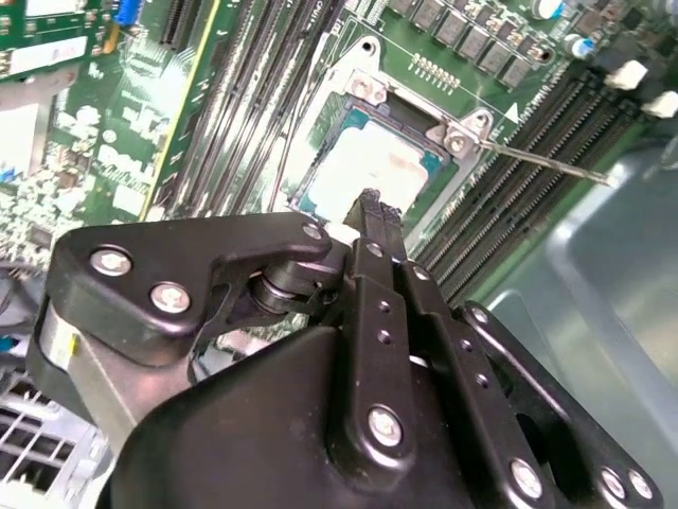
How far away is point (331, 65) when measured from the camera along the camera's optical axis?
0.546ft

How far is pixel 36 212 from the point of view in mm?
210

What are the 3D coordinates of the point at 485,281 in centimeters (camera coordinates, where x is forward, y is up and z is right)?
(22.0, -1.5, 7.8)

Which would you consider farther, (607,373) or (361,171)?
(361,171)

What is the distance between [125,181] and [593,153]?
213 mm

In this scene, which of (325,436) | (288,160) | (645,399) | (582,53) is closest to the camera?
(325,436)

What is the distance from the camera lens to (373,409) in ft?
0.209

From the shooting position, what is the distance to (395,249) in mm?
133

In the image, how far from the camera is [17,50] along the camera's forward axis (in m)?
0.113

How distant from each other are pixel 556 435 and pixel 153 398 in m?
0.083

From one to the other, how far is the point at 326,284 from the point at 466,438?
5.3 cm

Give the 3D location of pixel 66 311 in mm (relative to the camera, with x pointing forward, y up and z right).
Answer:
(67, -9, -44)

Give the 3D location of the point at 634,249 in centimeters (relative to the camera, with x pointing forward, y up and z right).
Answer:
(16.3, 0.1, 11.6)

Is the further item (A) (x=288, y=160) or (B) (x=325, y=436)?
(A) (x=288, y=160)

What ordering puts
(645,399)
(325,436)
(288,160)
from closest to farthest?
1. (325,436)
2. (645,399)
3. (288,160)

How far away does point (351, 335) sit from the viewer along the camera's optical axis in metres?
0.079

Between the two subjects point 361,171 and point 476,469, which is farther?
point 361,171

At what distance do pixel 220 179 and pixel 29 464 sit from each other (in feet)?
0.607

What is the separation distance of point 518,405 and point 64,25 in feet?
0.549

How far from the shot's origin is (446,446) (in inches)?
2.90

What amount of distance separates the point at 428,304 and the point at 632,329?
0.297ft

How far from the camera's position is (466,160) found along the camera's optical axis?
0.185 m

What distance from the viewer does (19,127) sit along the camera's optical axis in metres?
0.178
